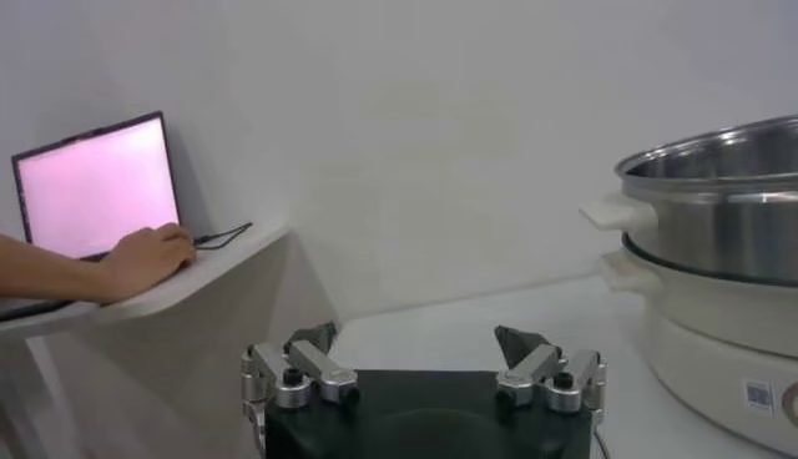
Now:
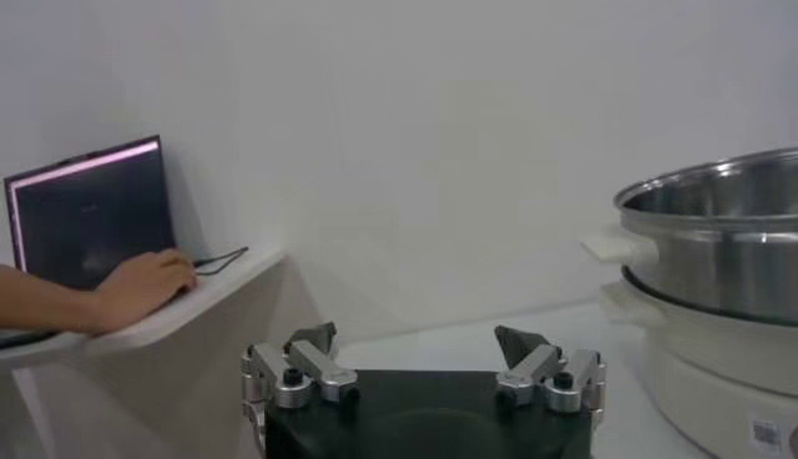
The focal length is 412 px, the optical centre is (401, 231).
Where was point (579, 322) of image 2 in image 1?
[580, 294]
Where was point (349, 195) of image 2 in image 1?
[351, 169]
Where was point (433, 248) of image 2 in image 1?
[435, 222]
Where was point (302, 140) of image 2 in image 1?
[303, 114]
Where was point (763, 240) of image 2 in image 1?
[763, 201]
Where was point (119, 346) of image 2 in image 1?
[125, 315]
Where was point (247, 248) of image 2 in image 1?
[251, 224]
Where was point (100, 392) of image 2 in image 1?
[111, 365]
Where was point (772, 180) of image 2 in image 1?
[779, 147]
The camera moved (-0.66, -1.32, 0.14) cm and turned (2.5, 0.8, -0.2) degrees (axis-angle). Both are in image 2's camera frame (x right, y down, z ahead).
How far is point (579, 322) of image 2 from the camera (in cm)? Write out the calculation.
In image 1: (580, 294)
Lens distortion: small
With the camera's turn undone = (580, 294) rotated by (-2.5, -0.8, 0.2) degrees = (574, 313)
Parallax in y = 313 - 322 = -9 px, too small to triangulate
Depth by eye: about 62.3 cm
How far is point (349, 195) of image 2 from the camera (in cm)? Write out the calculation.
In image 1: (351, 169)
Lens distortion: small
With the camera's turn undone = (351, 169) rotated by (-2.5, -0.8, 0.2) degrees = (346, 187)
Parallax in y = 187 - 195 = -8 px, too small to triangulate
Depth by eye: about 71.5 cm
